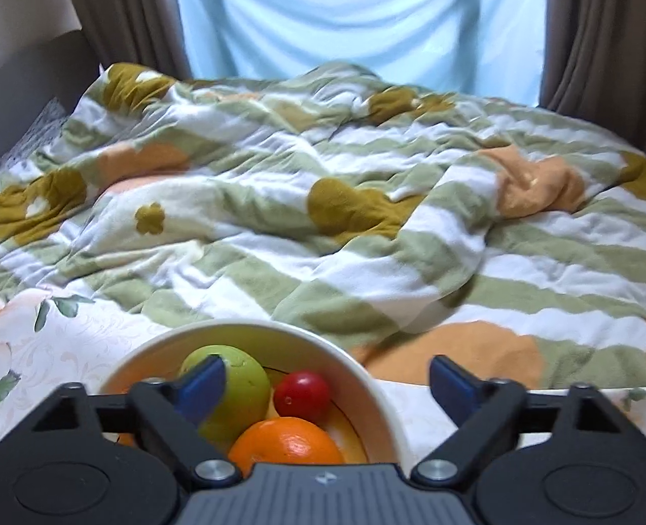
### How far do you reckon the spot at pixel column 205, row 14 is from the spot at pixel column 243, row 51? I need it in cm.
22.9 centimeters.

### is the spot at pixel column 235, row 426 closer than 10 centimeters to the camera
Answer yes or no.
No.

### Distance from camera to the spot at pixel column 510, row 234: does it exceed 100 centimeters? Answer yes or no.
No.

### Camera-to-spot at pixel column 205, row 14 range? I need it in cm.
117.2 centimeters.

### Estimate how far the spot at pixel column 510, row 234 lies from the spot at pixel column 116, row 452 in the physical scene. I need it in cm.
61.2 centimeters.

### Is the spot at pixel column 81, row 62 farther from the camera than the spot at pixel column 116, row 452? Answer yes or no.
Yes.

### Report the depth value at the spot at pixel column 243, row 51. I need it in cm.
125.8 centimeters.

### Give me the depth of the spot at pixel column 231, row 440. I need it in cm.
17.3 centimeters.

